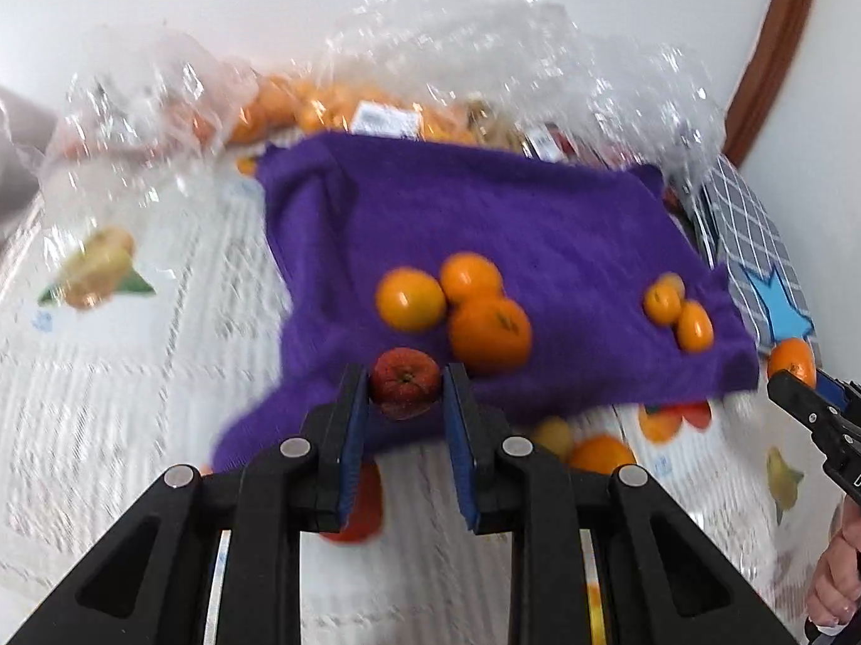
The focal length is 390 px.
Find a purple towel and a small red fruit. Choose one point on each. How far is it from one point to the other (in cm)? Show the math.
Purple towel: at (473, 212), depth ≈ 29.4 cm
Small red fruit: at (405, 382), depth ≈ 11.5 cm
Difference across the image ≈ 9.8 cm
Depth difference = 29.4 - 11.5 = 17.9 cm
Total distance = sqrt(difference across the image^2 + depth difference^2) = sqrt(9.8^2 + 17.9^2) = 20.4 cm
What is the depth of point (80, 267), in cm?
18.3
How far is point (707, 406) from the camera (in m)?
0.211
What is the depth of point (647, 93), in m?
0.316
